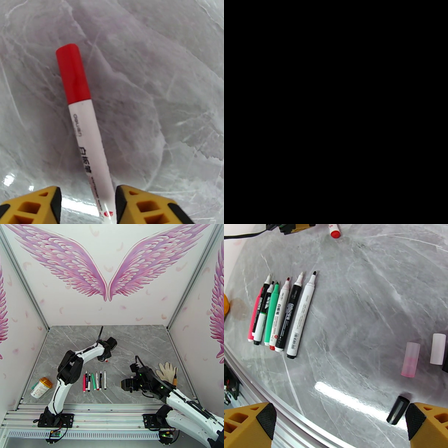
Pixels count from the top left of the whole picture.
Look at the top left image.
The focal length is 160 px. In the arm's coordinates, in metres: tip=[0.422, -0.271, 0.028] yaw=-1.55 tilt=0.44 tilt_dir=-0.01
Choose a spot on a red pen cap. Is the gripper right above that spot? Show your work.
Red pen cap: at (73, 73)
Spot straight below the gripper: (93, 187)
Gap right in the picture ≈ -0.013 m
Gap up in the picture ≈ 0.074 m
Picture right, in the arm's axes = (cos(yaw), sin(yaw)) = (cos(-1.55), sin(-1.55)) = (0.021, -1.000)
Picture up, in the arm's axes = (-sin(yaw), cos(yaw)) = (1.000, 0.021)
Move = gap right × picture right + gap up × picture up = -0.013 × (0.021, -1.000) + 0.074 × (1.000, 0.021) = (0.074, 0.015) m
New position = tip + move = (0.422, -0.271) + (0.074, 0.015) = (0.496, -0.256) m
Distance to move = √(0.074² + 0.015²) = 0.076 m
Lined up (within 0.02 m)? 0.076 ≥ 0.02, so no
